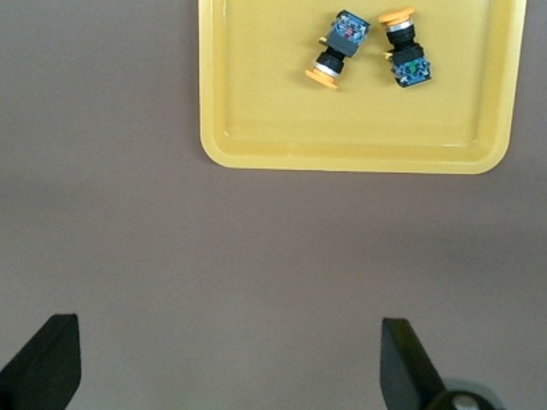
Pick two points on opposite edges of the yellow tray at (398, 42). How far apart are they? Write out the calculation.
Actual size: about 33.1 cm
Edge pixels: (200, 39), (519, 45)
Size in pixels = sqrt((519 - 200)^2 + (45 - 39)^2) = 319 px
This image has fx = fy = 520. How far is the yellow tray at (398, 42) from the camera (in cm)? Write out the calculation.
Distance = focal length * actual size / size in pixels = 520 * 33.1 / 319 = 54.0 cm
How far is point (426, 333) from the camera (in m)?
0.632
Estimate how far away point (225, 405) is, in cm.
66.9
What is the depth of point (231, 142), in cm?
58.4
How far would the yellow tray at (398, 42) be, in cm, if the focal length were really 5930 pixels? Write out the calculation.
Distance = focal length * actual size / size in pixels = 5930 * 33.1 / 319 = 615.3 cm
